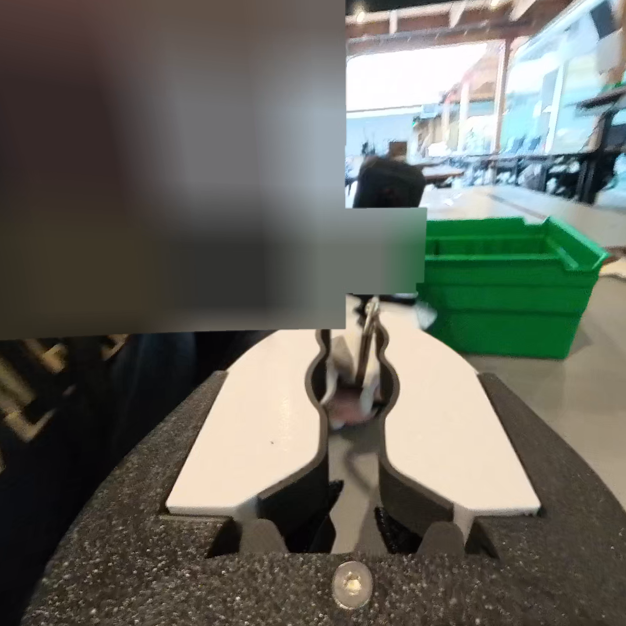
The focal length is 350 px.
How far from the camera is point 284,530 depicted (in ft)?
0.225

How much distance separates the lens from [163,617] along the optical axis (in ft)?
0.146

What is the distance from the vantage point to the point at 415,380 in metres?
0.088

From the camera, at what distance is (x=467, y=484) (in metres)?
0.060

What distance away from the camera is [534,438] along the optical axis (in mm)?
68

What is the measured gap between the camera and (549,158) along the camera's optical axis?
370.0cm

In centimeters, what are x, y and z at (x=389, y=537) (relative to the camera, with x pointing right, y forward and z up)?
(4.3, 18.1, -12.5)

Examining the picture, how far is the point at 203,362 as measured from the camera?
11.95 inches

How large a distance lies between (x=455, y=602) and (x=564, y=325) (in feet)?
1.080

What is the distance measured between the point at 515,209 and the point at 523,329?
833 mm

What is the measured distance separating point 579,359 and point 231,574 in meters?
0.375

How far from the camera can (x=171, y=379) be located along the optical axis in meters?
0.259

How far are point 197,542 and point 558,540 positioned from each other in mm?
59

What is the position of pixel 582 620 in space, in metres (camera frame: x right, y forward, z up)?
(0.034, 0.038, -0.039)

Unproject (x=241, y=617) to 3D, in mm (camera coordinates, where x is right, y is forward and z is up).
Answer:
(-9, 43, -39)

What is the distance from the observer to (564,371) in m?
0.296

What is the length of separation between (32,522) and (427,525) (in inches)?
7.17
